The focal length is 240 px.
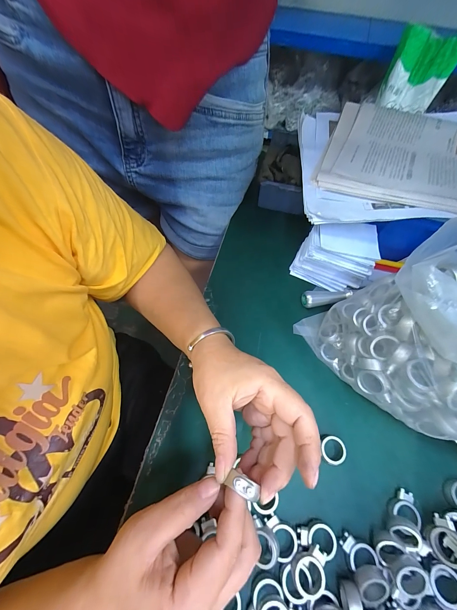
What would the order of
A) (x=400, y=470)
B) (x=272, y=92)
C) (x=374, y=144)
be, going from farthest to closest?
(x=272, y=92)
(x=374, y=144)
(x=400, y=470)

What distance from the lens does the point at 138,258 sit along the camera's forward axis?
0.834 feet

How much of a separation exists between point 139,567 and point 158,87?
0.52m

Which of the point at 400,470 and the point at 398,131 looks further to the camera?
the point at 398,131

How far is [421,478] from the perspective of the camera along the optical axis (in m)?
0.24

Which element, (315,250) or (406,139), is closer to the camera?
(315,250)

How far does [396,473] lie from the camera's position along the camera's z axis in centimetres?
24.4

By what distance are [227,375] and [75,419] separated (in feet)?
0.45

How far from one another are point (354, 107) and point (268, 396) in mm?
430

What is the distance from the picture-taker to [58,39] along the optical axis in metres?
0.24

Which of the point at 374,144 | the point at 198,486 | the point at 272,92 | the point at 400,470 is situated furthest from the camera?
the point at 272,92

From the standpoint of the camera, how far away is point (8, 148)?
0.13m

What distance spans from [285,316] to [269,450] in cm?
16.8

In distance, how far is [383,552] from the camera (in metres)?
0.22

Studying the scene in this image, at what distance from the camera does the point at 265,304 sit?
33.0cm

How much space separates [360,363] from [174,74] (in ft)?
1.37

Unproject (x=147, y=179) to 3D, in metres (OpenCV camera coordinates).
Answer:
(-0.121, -0.186, 0.355)

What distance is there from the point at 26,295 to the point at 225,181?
300 mm

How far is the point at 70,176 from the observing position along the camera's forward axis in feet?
0.56

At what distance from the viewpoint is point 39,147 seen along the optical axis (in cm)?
15.1

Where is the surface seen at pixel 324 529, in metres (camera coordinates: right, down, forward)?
(0.088, 0.205, 0.218)

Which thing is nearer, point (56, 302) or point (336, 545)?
point (56, 302)

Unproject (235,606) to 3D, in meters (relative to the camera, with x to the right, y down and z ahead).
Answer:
(0.006, 0.249, 0.197)
